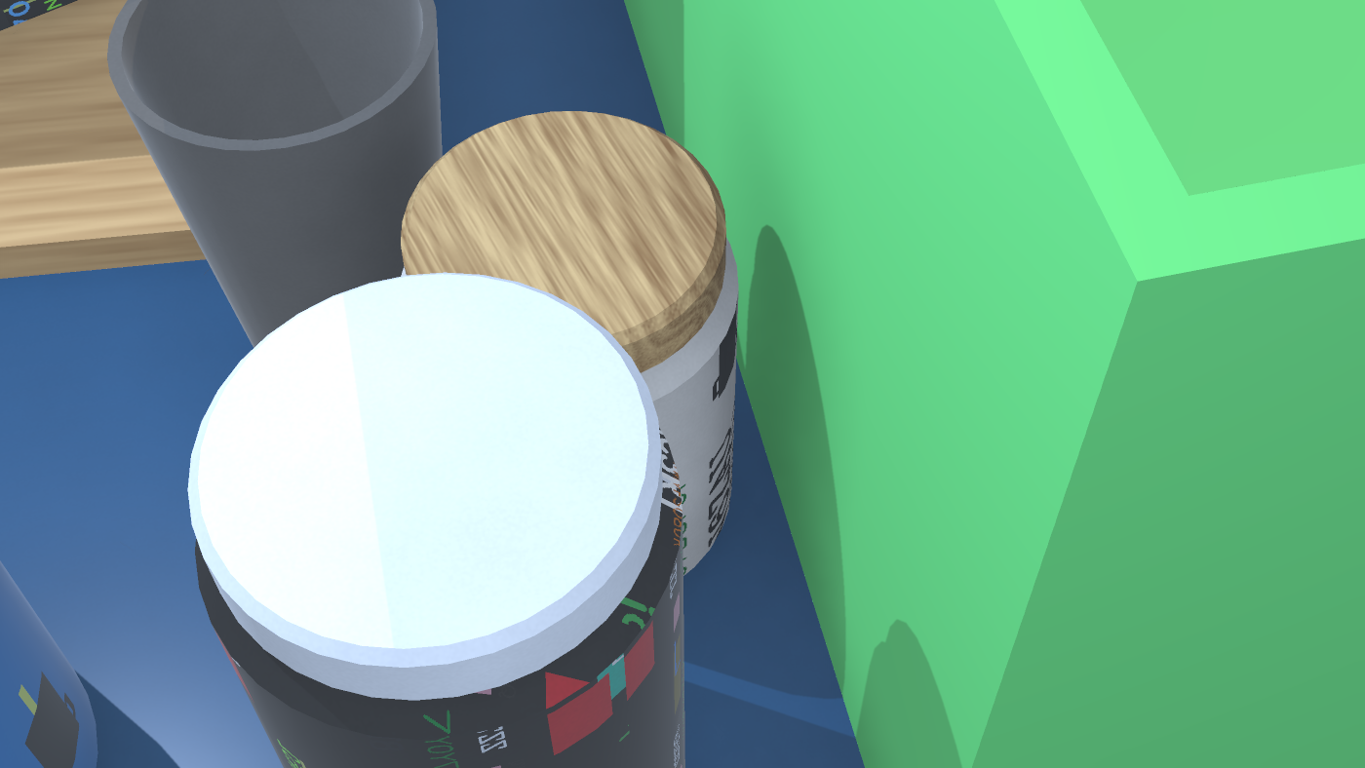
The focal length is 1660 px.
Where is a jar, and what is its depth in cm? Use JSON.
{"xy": [446, 535], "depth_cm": 25.1}
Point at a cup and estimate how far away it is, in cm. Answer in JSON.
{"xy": [279, 84], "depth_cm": 40.8}
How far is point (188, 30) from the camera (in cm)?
38.2
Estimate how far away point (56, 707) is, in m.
0.351
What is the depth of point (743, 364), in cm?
43.9
